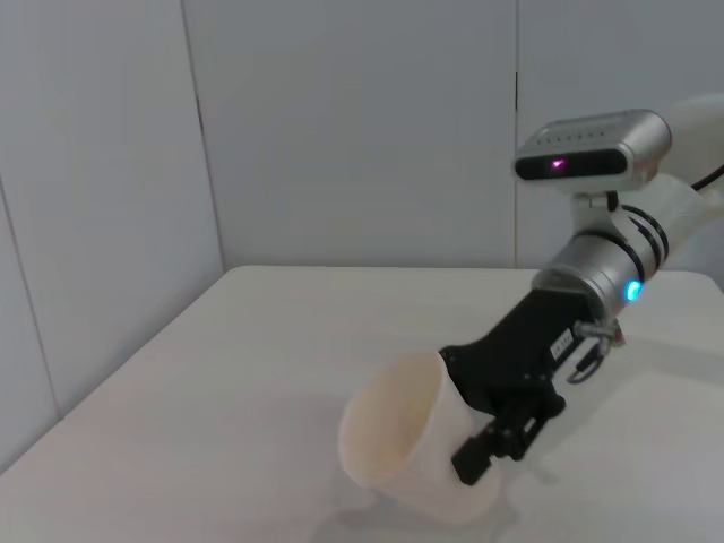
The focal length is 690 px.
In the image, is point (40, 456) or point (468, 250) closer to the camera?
point (40, 456)

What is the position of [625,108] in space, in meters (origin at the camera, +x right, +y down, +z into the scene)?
(0.303, -0.187, 0.780)

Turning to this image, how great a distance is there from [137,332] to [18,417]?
18.9 cm

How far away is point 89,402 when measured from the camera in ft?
1.987

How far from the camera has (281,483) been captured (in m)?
0.487

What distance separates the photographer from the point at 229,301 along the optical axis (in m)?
0.816

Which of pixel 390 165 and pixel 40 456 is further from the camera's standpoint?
pixel 390 165

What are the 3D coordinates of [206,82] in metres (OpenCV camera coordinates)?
(-0.182, -0.237, 0.852)

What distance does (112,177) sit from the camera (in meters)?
0.672

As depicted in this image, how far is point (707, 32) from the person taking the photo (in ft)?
2.420

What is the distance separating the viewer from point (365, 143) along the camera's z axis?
847mm

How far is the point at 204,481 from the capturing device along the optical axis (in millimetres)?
493

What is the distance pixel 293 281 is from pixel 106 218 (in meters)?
0.268

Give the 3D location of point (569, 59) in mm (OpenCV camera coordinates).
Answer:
(238, -239, 771)

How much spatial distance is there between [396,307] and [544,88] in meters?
0.300

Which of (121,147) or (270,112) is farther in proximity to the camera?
(270,112)

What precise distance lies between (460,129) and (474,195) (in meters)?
0.083

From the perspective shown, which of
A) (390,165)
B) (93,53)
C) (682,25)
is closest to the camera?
(93,53)

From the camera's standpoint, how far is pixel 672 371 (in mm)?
616

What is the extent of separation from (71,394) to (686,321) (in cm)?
59.8

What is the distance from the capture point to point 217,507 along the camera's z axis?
1.532 ft

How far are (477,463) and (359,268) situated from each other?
540 millimetres

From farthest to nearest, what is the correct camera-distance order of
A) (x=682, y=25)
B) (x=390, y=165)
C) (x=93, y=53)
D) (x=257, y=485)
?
(x=390, y=165) → (x=682, y=25) → (x=93, y=53) → (x=257, y=485)
